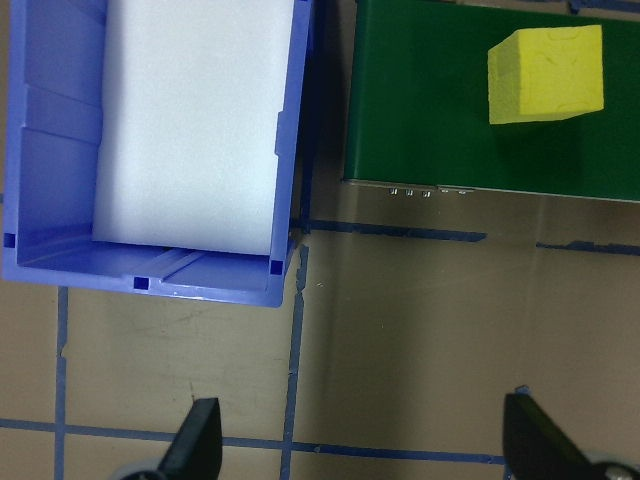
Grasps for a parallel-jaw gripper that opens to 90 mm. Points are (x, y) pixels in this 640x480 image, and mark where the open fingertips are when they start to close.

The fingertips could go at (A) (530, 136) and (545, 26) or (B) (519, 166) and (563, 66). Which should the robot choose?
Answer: A

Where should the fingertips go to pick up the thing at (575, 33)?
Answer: [[529, 23], [551, 137]]

